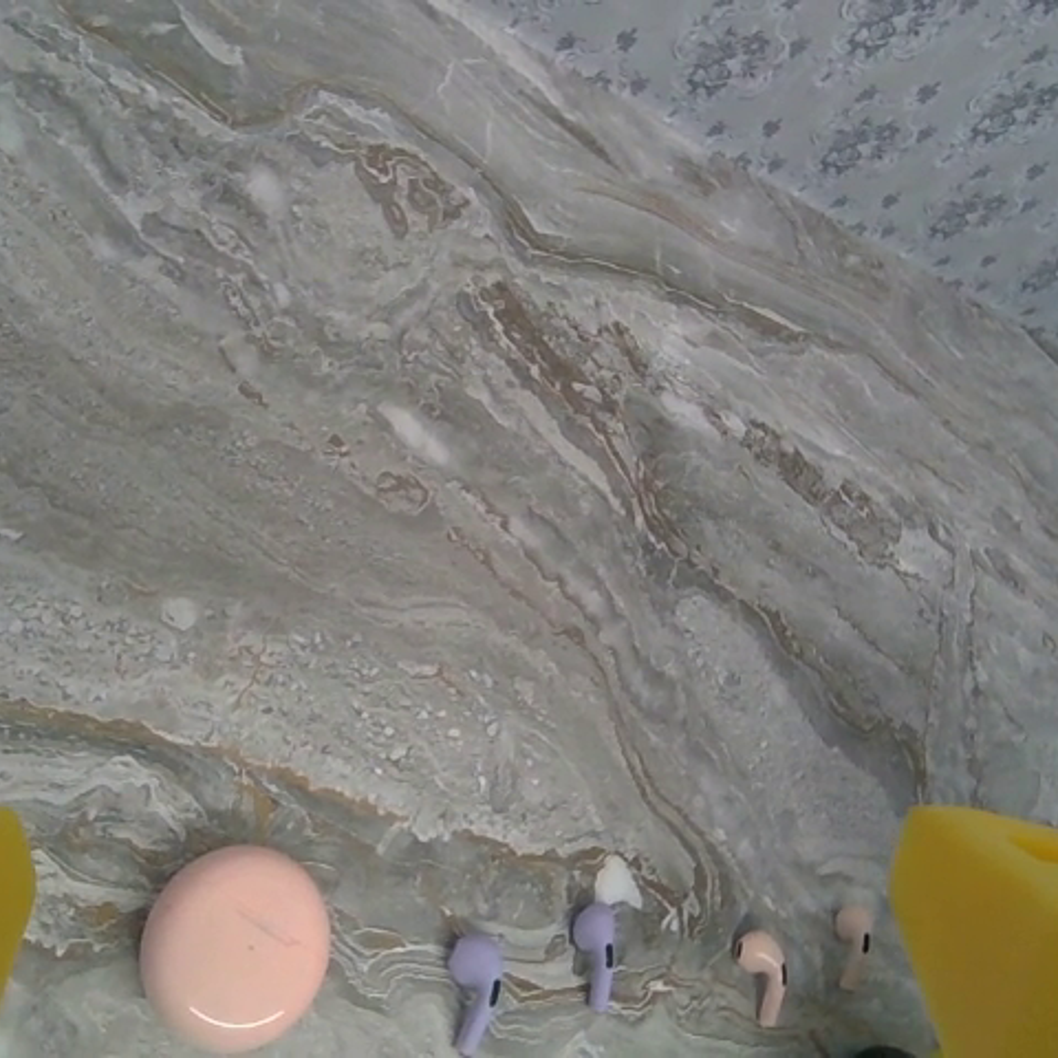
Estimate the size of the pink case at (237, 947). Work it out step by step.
True span ~ 4.9 cm
Opposite edges: (170, 880), (303, 1013)
Apparent span = sqrt((303 - 170)**2 + (1013 - 880)**2) = 188 px
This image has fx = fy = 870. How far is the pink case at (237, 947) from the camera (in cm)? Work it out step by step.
Distance from the camera = focal length * true span / apparent span = 870 * 4.9 / 188 = 22.7 cm
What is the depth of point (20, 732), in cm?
22.9
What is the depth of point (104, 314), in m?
0.282
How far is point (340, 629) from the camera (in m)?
0.286
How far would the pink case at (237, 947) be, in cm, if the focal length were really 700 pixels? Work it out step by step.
Distance from the camera = focal length * true span / apparent span = 700 * 4.9 / 188 = 18.2 cm
